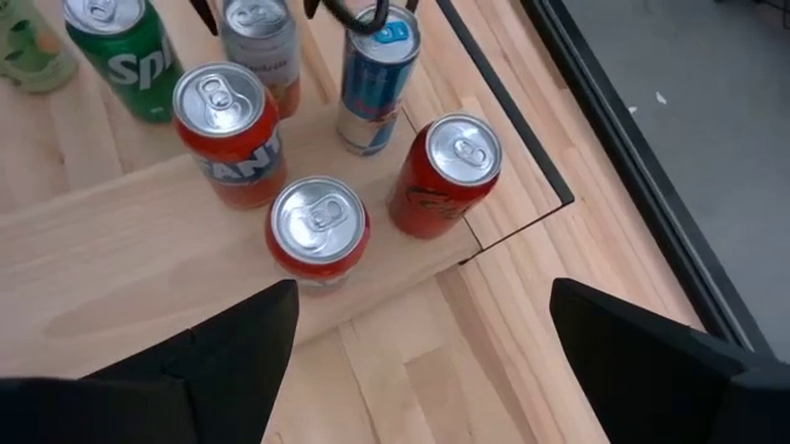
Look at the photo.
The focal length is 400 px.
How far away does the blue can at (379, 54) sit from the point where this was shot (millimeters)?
268 millimeters

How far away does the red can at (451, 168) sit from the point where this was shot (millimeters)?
265 millimeters

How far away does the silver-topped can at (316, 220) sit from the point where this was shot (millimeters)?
238 millimeters

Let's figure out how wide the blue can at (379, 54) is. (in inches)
1.8 inches

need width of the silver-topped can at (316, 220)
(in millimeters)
60 millimeters

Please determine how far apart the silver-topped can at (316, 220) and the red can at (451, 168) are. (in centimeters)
9.4 centimeters

